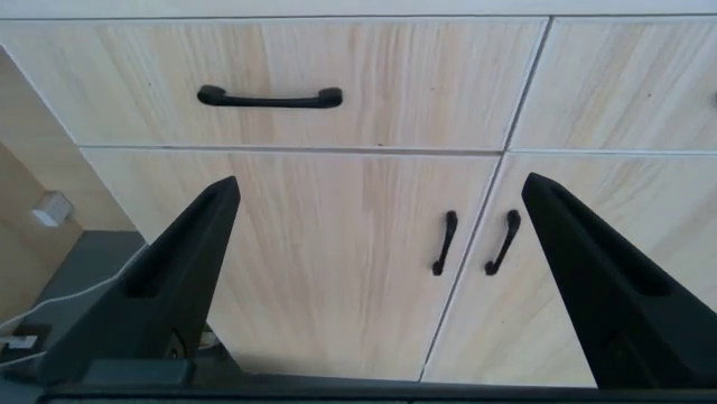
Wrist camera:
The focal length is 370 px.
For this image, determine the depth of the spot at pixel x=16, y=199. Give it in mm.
1119 millimeters, roughly.
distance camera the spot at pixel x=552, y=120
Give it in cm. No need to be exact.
35 centimeters.
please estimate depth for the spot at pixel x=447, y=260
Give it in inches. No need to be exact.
21 inches from the camera.
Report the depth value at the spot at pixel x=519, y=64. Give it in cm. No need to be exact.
The camera is 31 centimeters from the spot at pixel x=519, y=64.
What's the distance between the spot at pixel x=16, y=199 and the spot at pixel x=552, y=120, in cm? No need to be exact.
My estimate is 146 centimeters.
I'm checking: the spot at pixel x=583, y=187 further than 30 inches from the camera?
Nope.
